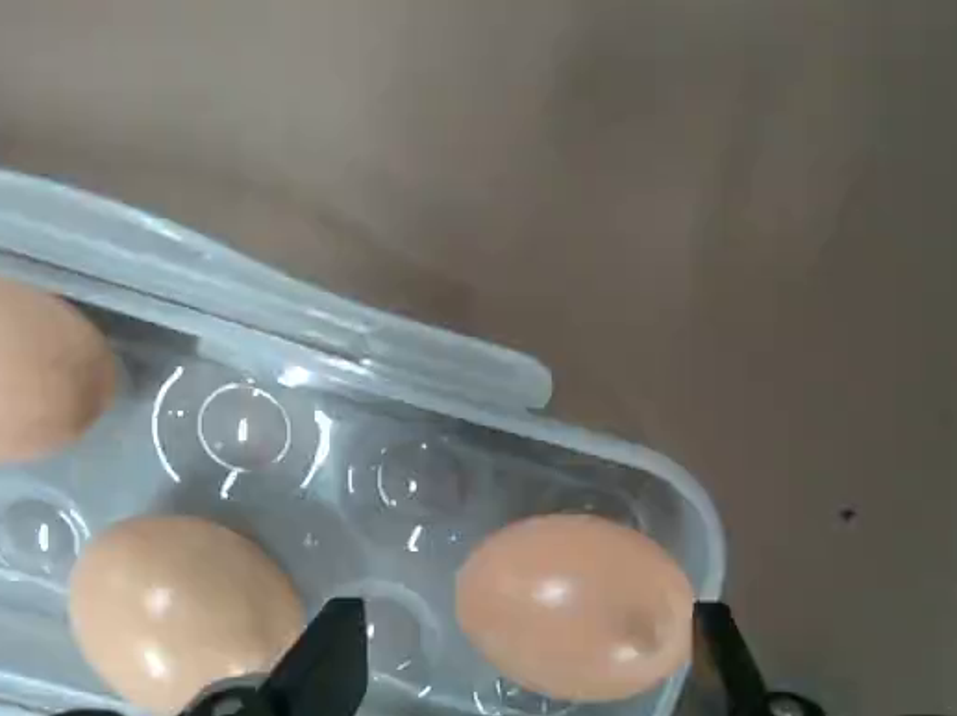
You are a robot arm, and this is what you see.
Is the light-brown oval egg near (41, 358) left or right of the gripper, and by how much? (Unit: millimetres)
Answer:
Left by 105 millimetres
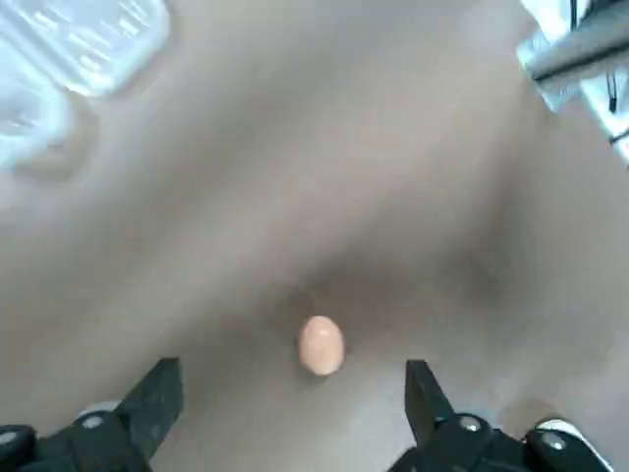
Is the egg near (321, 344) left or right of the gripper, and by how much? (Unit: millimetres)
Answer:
Right by 10 millimetres
